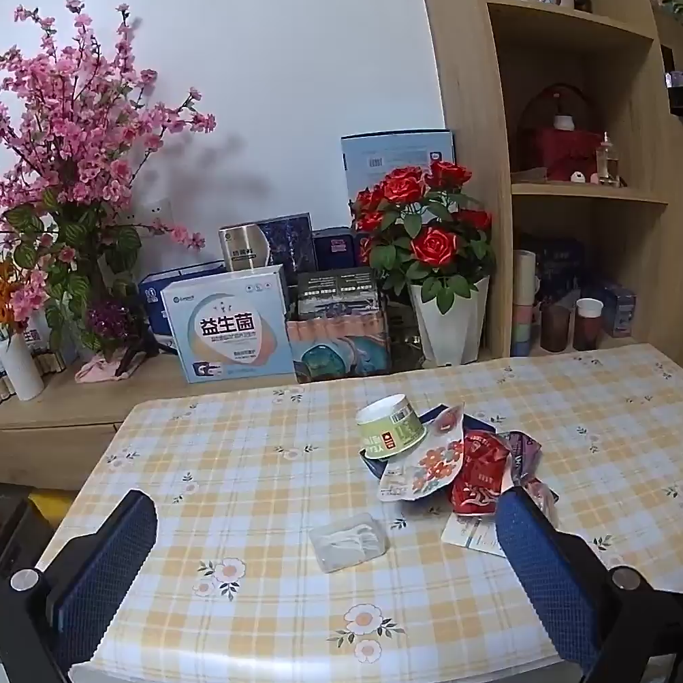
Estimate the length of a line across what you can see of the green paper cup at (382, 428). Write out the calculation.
True size ≈ 7.2 cm
Opposite edges: (362, 438), (416, 414)
Size in the image = √((416 - 362)² + (438 - 414)²) = 59 px
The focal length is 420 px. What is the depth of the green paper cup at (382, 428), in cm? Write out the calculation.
Distance = focal length × true size / size in the image = 420 × 7.2 / 59 = 51.3 cm
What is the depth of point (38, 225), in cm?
85.6
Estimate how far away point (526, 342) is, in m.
0.827
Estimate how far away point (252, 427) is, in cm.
71.7
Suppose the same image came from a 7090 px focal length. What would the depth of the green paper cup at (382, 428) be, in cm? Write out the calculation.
Distance = focal length × true size / size in the image = 7090 × 7.2 / 59 = 865.2 cm
